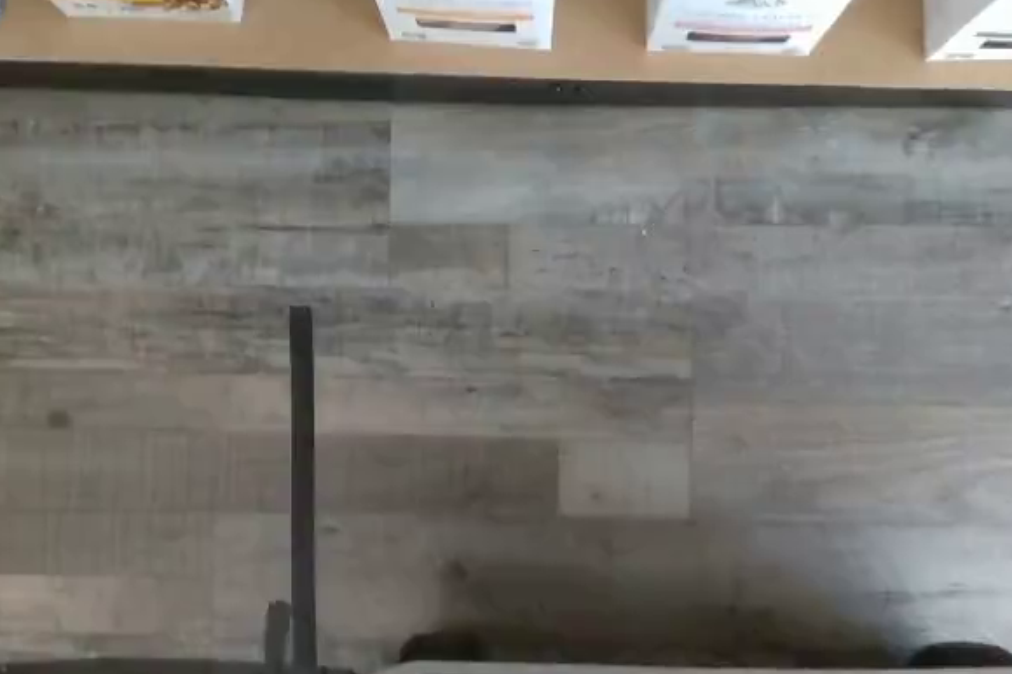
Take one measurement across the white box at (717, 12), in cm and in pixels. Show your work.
True size ≈ 12.5 cm
Edge pixels: (648, 12), (841, 12)
Size in pixels = 841 − 648 = 193 px
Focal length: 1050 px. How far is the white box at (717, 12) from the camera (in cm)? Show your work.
Depth = focal length × true size / size in pixels = 1050 × 12.5 / 193 = 68.0 cm
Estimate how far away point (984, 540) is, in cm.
84.0
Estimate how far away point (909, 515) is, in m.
0.842
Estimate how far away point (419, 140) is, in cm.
85.7
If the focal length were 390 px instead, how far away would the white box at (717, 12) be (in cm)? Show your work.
Depth = focal length × true size / size in pixels = 390 × 12.5 / 193 = 25.3 cm
